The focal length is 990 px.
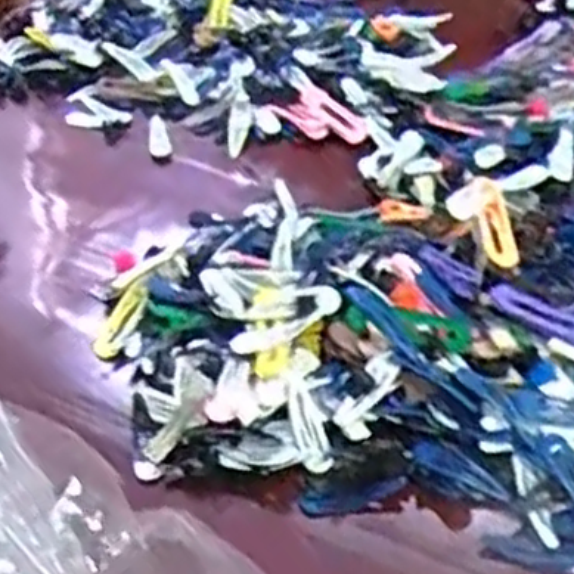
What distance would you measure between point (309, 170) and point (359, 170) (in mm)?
34

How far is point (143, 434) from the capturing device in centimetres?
47.5

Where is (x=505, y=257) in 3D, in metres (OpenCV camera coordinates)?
(0.110, -0.015, 0.511)

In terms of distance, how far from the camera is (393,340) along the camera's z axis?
46.4cm

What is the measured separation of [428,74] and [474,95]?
0.193 ft

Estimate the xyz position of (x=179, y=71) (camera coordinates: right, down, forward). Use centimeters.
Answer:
(-8.1, -16.2, 73.5)

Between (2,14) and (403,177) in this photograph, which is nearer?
(403,177)

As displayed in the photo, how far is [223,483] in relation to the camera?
452 mm

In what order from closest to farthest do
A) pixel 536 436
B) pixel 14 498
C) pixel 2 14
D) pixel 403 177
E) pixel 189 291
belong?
pixel 14 498 → pixel 536 436 → pixel 189 291 → pixel 403 177 → pixel 2 14

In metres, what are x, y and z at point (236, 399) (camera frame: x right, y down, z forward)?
(-0.023, 0.052, 0.456)

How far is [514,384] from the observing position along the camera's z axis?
45.9 centimetres

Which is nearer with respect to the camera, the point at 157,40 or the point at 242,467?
the point at 242,467

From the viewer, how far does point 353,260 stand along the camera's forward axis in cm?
51.0

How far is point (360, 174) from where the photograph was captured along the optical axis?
645 millimetres

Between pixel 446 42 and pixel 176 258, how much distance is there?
14.27 inches

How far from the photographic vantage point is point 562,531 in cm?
42.7

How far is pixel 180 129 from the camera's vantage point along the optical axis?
0.69 metres

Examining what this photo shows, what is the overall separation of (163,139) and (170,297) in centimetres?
20.4

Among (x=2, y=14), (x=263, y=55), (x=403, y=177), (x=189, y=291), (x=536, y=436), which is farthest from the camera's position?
(x=2, y=14)

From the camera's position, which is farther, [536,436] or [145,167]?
[145,167]

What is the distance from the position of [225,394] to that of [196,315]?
0.06m

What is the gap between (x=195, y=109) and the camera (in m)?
0.71

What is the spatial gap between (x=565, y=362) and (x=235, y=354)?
0.509ft
